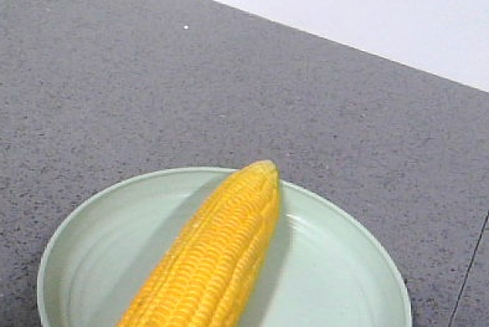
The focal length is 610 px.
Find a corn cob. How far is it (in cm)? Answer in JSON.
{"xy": [200, 266], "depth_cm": 29.5}
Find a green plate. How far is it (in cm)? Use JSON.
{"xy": [341, 297], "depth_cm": 32.7}
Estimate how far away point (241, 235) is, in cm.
31.2
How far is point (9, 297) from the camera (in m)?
0.308
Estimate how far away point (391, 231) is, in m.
0.387
